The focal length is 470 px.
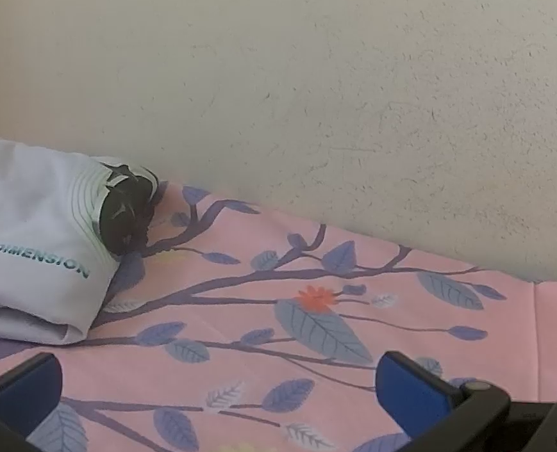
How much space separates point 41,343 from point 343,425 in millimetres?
146

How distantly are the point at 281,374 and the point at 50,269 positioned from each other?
0.13 metres

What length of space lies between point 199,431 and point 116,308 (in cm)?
10.0

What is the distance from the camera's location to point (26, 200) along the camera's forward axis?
11.00 inches

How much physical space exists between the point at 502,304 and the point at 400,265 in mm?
75

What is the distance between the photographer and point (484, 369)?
22.0 cm

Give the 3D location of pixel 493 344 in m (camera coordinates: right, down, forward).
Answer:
(0.120, 0.063, 0.240)

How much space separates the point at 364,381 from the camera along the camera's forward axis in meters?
0.21

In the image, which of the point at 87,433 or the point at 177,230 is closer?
the point at 87,433

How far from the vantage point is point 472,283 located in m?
0.30

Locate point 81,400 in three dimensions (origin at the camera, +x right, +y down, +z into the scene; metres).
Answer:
(-0.081, 0.072, 0.177)

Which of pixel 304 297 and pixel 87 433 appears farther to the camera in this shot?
pixel 304 297

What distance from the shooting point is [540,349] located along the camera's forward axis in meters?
0.24

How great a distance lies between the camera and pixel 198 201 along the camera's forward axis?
1.242 ft

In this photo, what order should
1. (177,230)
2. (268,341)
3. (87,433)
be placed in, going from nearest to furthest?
(87,433) → (268,341) → (177,230)

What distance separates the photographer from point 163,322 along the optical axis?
9.33 inches

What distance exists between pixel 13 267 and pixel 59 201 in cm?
7.0

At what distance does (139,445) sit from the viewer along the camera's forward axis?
0.16 m

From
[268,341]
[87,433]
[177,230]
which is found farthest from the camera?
[177,230]

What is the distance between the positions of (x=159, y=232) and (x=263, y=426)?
0.19m

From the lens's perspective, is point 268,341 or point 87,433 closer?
point 87,433

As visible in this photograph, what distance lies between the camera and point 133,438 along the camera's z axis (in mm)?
163

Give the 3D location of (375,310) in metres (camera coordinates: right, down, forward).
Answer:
(0.055, 0.047, 0.265)
